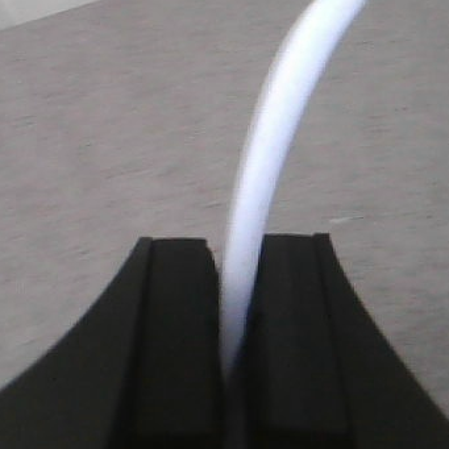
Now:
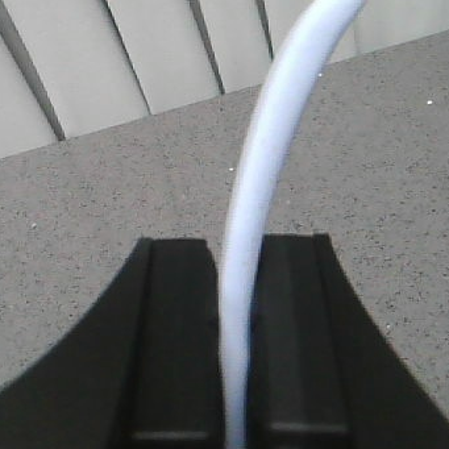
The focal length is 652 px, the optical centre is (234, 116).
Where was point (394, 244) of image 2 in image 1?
hidden
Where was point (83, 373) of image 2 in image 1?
on the gripper
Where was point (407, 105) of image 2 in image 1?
[172, 75]
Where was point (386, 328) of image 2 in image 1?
hidden
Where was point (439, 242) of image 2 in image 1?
hidden
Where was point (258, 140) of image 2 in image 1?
moved
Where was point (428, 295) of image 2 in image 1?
hidden
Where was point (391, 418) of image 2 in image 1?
on the gripper
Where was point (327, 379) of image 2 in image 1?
on the gripper
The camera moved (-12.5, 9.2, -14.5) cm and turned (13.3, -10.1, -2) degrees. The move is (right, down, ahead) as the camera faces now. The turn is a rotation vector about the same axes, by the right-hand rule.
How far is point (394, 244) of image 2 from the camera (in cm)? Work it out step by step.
In image 1: hidden, so can't triangulate
Depth by eye ≈ 49.7 cm
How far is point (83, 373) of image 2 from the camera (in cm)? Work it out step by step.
In image 1: it moves with the camera, so can't triangulate
Depth by eye ≈ 7.5 cm
